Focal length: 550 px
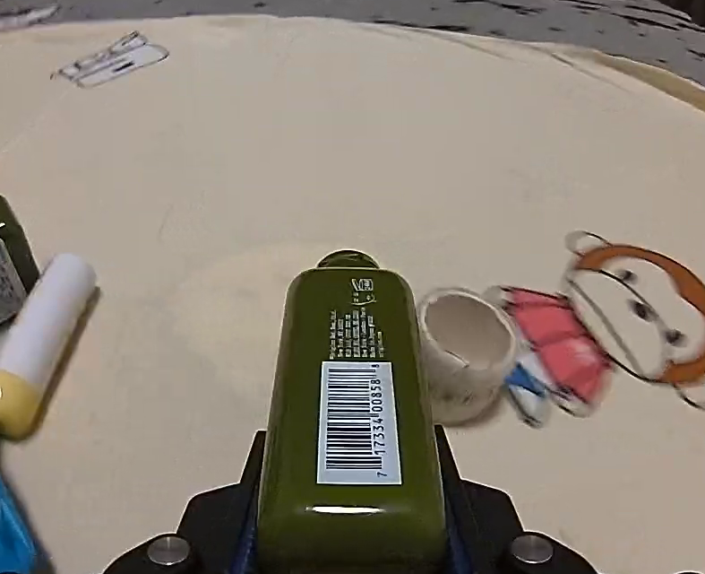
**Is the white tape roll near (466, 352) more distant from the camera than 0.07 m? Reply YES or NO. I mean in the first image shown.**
YES

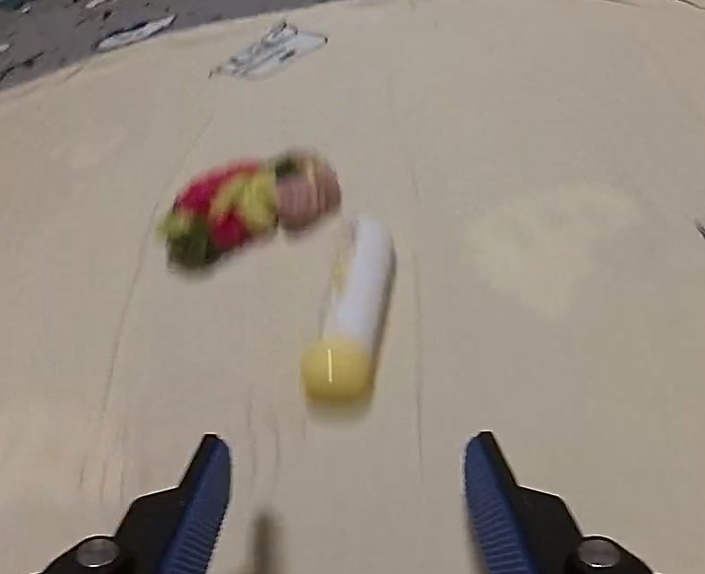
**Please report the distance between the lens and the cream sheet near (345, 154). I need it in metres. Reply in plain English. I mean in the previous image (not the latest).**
The cream sheet near (345, 154) is at a depth of 0.261 m.

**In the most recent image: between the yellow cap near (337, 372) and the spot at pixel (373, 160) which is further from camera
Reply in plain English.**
Of the pair the yellow cap near (337, 372) and the spot at pixel (373, 160), the one farther out is the spot at pixel (373, 160).

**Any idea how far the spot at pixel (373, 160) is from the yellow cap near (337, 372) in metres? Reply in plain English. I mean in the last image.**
The straight-line distance between the spot at pixel (373, 160) and the yellow cap near (337, 372) is 0.123 m.

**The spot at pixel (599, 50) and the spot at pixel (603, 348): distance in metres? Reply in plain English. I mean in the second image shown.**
distance from the spot at pixel (599, 50) to the spot at pixel (603, 348) is roughly 0.229 m

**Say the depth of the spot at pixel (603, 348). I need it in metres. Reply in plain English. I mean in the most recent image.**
The depth of the spot at pixel (603, 348) is 0.160 m.

